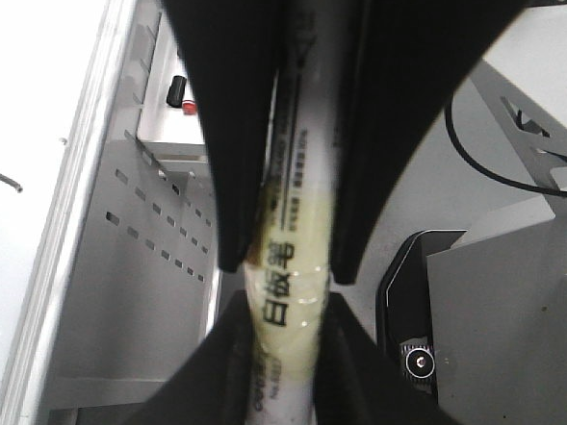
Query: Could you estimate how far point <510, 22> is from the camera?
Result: 2.9 inches
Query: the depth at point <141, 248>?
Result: 18.3 inches
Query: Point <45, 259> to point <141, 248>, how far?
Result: 8.1 inches
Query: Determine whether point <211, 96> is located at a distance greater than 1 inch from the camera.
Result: Yes
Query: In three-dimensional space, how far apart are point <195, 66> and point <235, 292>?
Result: 2.1 inches
